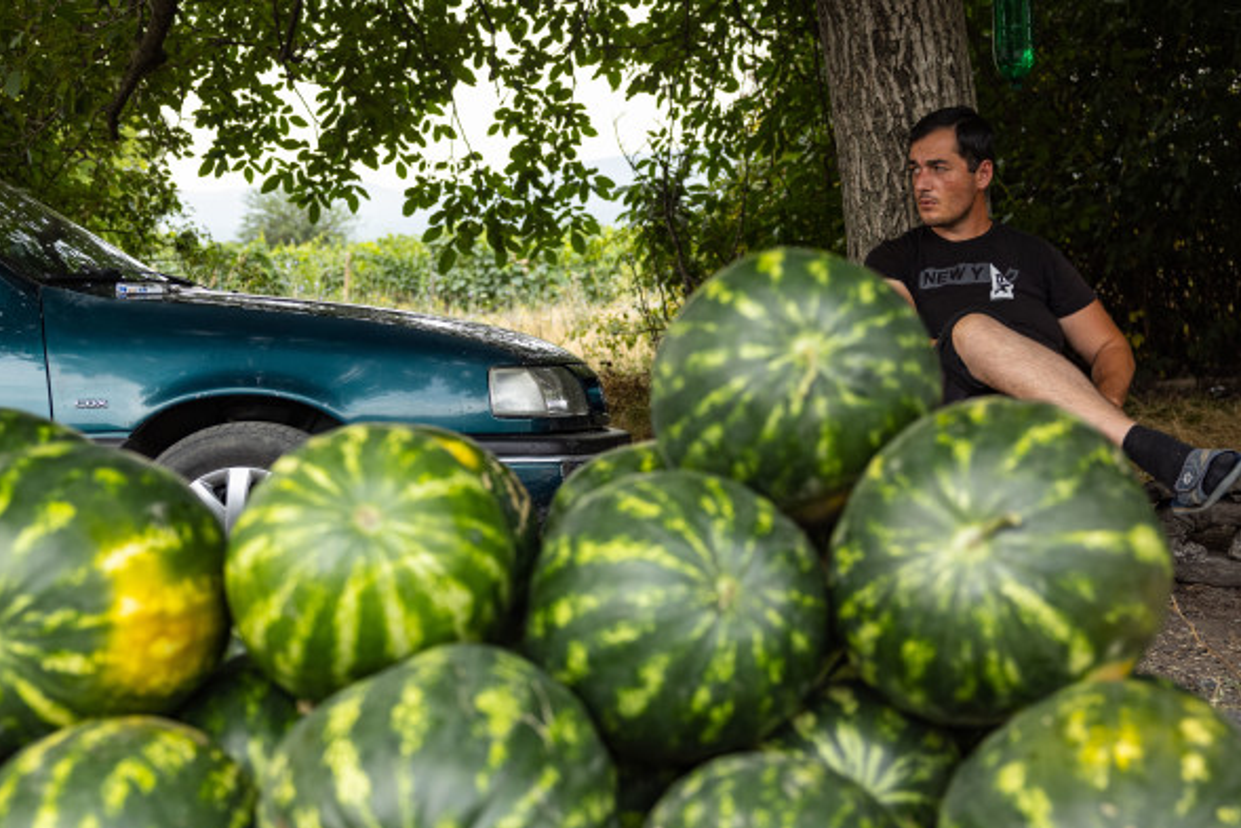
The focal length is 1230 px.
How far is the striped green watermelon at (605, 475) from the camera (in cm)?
265.0
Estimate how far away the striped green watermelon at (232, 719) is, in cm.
221.3
